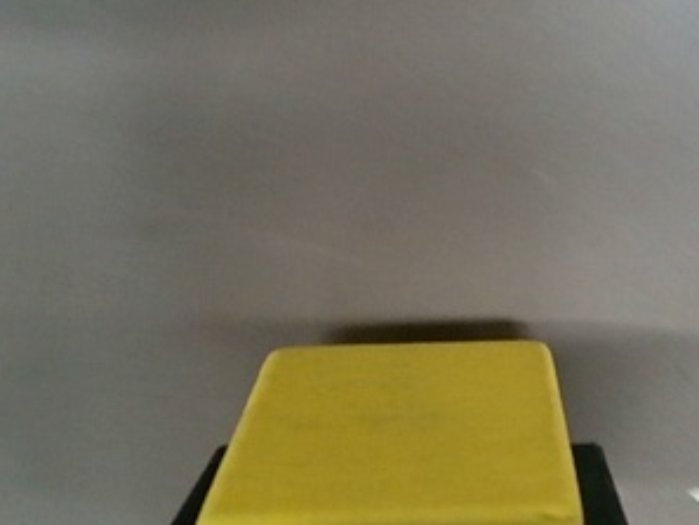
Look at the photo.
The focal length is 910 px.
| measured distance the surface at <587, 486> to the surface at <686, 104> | 6.4 cm |
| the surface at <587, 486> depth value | 14.1 cm |
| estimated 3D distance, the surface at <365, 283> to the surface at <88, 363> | 5.4 cm |
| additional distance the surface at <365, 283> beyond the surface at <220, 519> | 4.5 cm |
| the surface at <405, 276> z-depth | 16.4 cm |
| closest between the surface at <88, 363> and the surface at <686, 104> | the surface at <686, 104> |
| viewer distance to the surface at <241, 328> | 17.2 cm |
